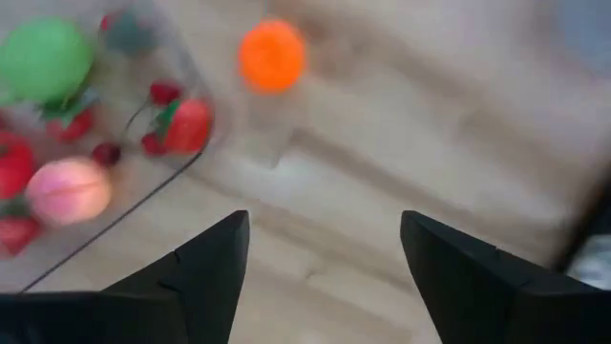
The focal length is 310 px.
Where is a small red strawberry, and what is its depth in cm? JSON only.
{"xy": [20, 228], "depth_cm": 26.5}
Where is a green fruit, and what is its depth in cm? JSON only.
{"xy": [45, 49], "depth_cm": 21.5}
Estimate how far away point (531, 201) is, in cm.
28.4
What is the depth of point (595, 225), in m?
0.282
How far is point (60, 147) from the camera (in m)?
0.272
